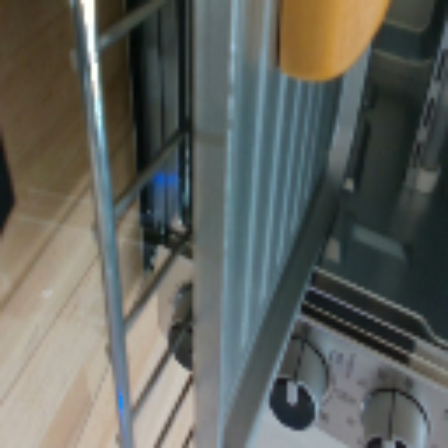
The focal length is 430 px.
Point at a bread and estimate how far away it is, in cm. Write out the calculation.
Location: (334, 33)
Endpoints: (281, 40), (369, 40)
Size in pixels = 369 − 281 = 88 px
True size ≈ 2.8 cm
Distance = focal length × true size / size in pixels = 430 × 2.8 / 88 = 13.7 cm
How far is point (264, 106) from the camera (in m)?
0.14
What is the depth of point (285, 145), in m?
0.18
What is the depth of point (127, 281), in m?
0.29
